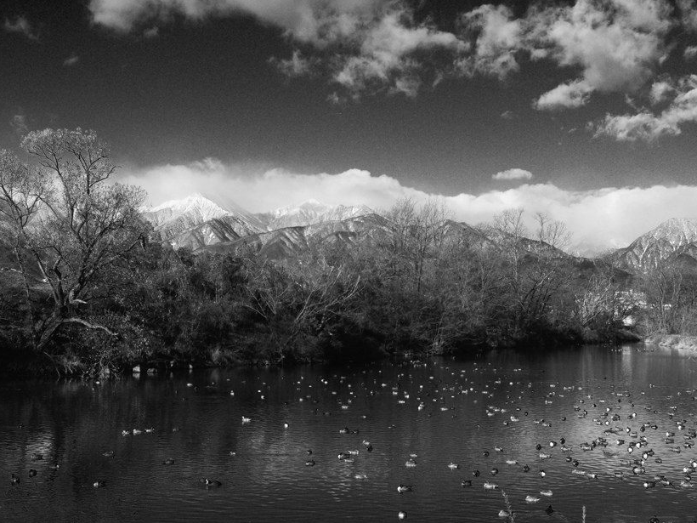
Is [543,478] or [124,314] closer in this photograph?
[543,478]

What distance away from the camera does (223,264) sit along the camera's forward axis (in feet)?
163

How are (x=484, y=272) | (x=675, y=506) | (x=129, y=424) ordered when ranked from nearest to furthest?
(x=675, y=506) < (x=129, y=424) < (x=484, y=272)

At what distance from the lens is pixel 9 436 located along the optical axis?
20.0 metres

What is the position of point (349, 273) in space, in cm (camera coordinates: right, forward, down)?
(12, 5479, 106)

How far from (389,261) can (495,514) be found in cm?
5579

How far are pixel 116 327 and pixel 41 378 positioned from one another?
495 cm

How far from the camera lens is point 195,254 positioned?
50516 mm

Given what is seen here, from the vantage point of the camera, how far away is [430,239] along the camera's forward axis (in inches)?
3067

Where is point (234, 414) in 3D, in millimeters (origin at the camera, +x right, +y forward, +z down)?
(-4625, 25087, 6196)

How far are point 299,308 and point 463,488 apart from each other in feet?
124

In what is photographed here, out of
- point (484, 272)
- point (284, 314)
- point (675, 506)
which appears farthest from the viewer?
point (484, 272)

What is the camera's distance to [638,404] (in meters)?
28.6

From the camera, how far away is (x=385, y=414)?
83.8ft

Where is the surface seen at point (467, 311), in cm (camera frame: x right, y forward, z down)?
(1240, 6470, 525)

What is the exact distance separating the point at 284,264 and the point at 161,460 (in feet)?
123

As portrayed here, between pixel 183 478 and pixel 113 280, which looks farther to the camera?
pixel 113 280

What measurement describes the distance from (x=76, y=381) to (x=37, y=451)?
716 inches

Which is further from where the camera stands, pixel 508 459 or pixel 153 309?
pixel 153 309

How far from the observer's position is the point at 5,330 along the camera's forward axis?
35645 mm

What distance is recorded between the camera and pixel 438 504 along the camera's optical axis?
45.9 ft

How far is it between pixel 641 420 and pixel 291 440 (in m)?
13.9

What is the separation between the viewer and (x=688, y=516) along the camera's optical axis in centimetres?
1332
